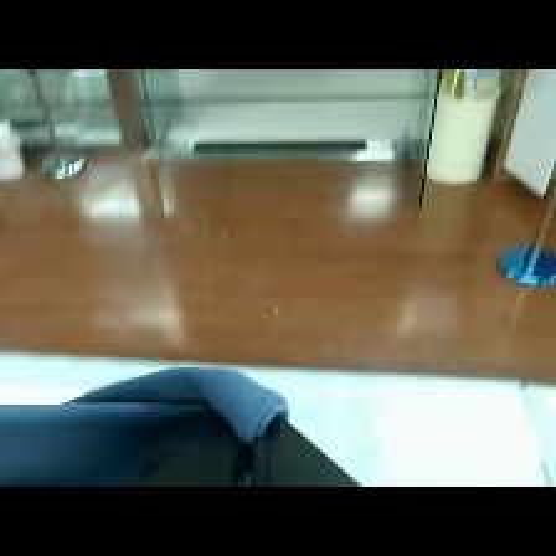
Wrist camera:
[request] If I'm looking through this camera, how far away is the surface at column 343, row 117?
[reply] approx. 127.7 cm
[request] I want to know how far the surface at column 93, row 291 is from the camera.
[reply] approx. 97.2 cm
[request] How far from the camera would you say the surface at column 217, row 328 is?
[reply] approx. 88.0 cm
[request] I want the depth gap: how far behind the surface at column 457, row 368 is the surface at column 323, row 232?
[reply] approx. 28.1 cm
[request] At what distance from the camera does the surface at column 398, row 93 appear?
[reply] approx. 121.9 cm
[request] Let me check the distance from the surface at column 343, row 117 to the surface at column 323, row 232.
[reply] approx. 36.0 cm
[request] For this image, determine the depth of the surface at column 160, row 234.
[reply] approx. 109.4 cm
